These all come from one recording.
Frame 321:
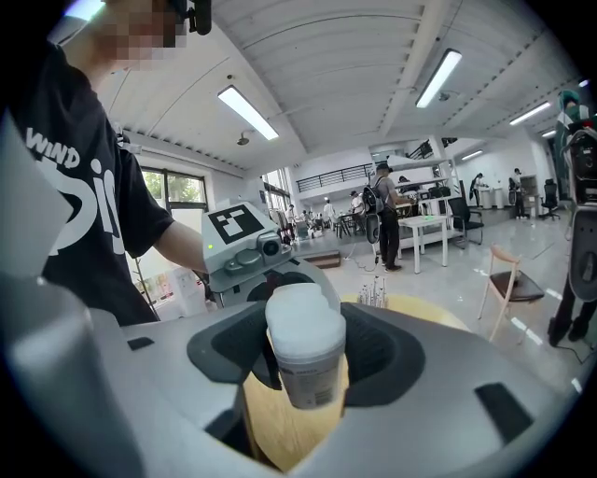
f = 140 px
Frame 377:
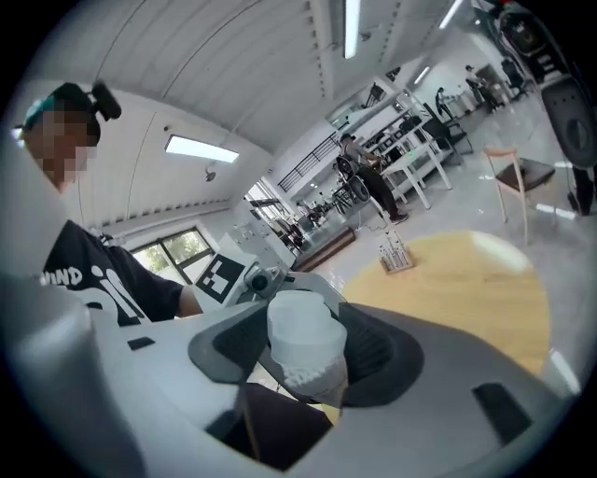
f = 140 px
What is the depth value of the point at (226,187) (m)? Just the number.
3.25

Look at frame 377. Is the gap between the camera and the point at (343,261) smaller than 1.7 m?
no

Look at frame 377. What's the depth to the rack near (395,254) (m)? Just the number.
0.40

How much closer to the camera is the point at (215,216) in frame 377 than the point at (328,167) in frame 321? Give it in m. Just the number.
1.53

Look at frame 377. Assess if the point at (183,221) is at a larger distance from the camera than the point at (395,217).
yes

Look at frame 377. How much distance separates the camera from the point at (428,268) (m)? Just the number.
0.32

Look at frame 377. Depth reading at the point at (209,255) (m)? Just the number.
2.93

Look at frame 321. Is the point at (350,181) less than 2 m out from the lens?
no

